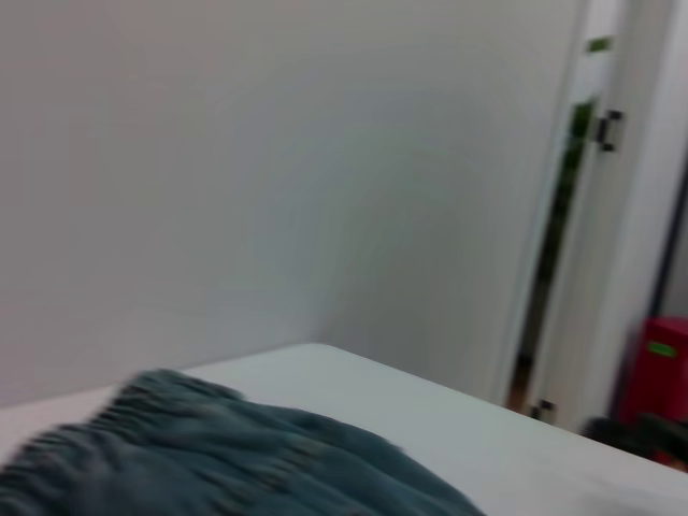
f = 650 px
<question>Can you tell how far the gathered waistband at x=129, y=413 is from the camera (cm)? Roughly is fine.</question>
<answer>The camera is 33 cm from the gathered waistband at x=129, y=413.</answer>
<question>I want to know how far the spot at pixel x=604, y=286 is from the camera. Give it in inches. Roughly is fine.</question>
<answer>Estimated at 81 in.</answer>
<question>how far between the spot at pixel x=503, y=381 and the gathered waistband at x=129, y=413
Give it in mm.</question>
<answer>~1167 mm</answer>
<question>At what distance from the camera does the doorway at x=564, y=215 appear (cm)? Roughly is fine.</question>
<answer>About 212 cm.</answer>
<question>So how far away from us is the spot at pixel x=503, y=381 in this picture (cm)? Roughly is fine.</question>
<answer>139 cm or so.</answer>
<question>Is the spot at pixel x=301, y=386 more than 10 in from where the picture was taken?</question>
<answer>yes</answer>
